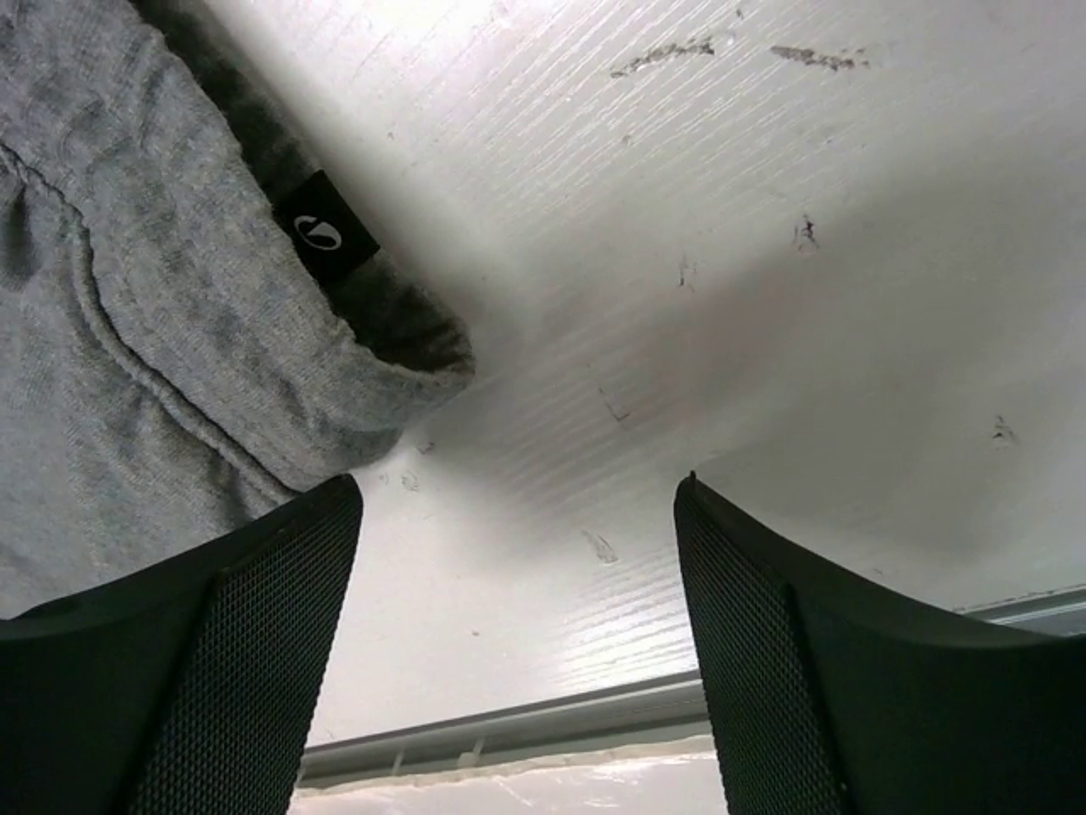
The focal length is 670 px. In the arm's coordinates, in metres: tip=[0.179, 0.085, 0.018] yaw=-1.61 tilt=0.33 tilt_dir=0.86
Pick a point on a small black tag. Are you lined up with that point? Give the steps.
Small black tag: at (333, 245)
Going straight down, the gripper lands at: (529, 458)
Gap right in the image ≈ -0.037 m
Gap up in the image ≈ 0.053 m
Image right, in the arm's axes = (cos(yaw), sin(yaw)) = (cos(-1.61), sin(-1.61)) = (-0.039, -0.999)
Image up, in the arm's axes = (-sin(yaw), cos(yaw)) = (0.999, -0.039)
Move = gap right * image right + gap up * image up = -0.037 * (-0.039, -0.999) + 0.053 * (0.999, -0.039) = (0.054, 0.035) m
New position = tip + move = (0.179, 0.085) + (0.054, 0.035) = (0.233, 0.120) m
Distance to move = sqrt(0.054^2 + 0.035^2) = 0.064 m
Lined up (within 0.02 m)? 0.064 >= 0.02, so no
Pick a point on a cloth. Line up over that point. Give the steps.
Cloth: at (187, 382)
Going straight down, the gripper lands at: (529, 458)
Gap right in the image ≈ -0.076 m
Gap up in the image ≈ 0.019 m
Image right, in the arm's axes = (cos(yaw), sin(yaw)) = (cos(-1.61), sin(-1.61)) = (-0.039, -0.999)
Image up, in the arm's axes = (-sin(yaw), cos(yaw)) = (0.999, -0.039)
Move = gap right * image right + gap up * image up = -0.076 * (-0.039, -0.999) + 0.019 * (0.999, -0.039) = (0.022, 0.075) m
New position = tip + move = (0.179, 0.085) + (0.022, 0.075) = (0.201, 0.160) m
Distance to move = sqrt(0.022^2 + 0.075^2) = 0.078 m
Already lined up (within 0.02 m)? 0.078 >= 0.02, so no
